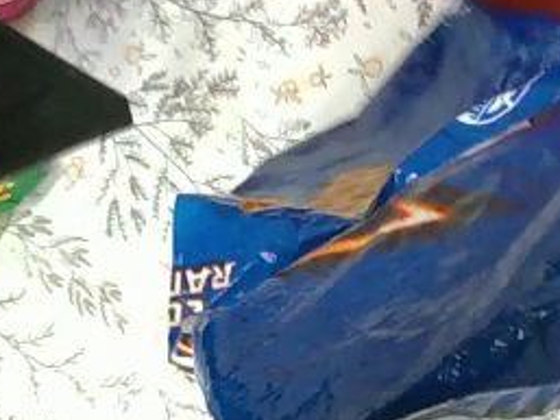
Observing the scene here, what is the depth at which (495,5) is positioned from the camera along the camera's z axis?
347 millimetres

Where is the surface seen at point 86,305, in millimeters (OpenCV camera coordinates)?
(-102, 50, 443)

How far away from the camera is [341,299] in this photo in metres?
0.137

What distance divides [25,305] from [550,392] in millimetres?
370

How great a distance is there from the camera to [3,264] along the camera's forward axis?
0.476 m

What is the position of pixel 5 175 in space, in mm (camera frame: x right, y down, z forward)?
(-96, -12, 299)

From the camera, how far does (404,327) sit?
0.438ft

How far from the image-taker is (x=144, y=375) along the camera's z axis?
0.419 m

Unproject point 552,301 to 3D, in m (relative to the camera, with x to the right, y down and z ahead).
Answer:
(0.045, 0.015, 0.141)

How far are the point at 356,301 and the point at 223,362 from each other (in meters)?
0.023

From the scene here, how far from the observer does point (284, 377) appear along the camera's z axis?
128 mm

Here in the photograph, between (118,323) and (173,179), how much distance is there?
3.07 inches

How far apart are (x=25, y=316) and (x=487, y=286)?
369 mm

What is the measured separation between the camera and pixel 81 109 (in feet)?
1.027

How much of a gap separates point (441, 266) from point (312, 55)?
277 millimetres

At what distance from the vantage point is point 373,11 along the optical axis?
15.55 inches

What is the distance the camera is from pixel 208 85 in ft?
1.413
